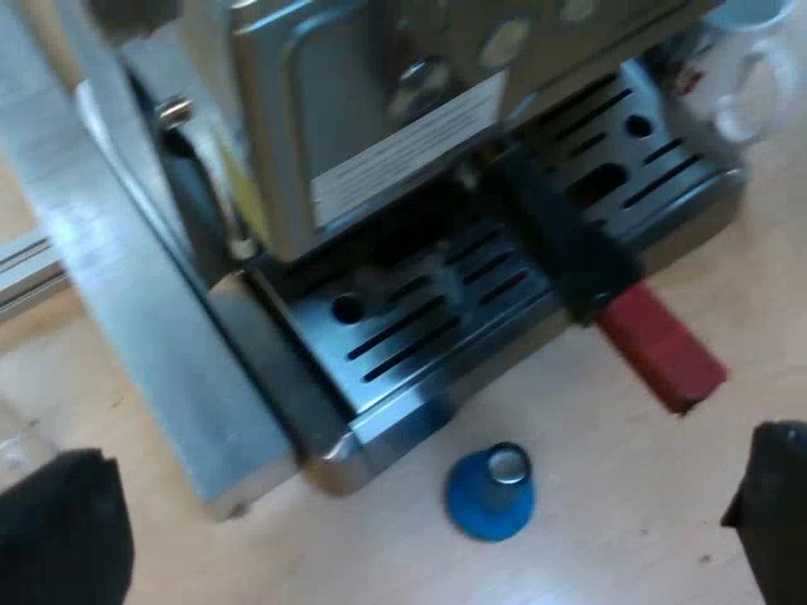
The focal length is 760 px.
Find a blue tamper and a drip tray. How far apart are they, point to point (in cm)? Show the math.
Blue tamper: pixel (492, 492), depth ~ 38.6 cm
Drip tray: pixel (404, 342), depth ~ 42.0 cm
Gap in the image plane ~ 8.7 cm
Depth gap = 42.0 - 38.6 = 3.4 cm
Straight-line distance = sqrt(gap in the image plane**2 + depth gap**2) = sqrt(8.7**2 + 3.4**2) = 9.3 cm
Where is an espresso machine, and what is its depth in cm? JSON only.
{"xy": [377, 112], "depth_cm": 21.0}
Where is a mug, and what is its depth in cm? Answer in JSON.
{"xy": [716, 71], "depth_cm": 50.7}
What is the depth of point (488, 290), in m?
0.436
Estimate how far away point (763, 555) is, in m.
0.115
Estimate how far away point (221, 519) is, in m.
0.427
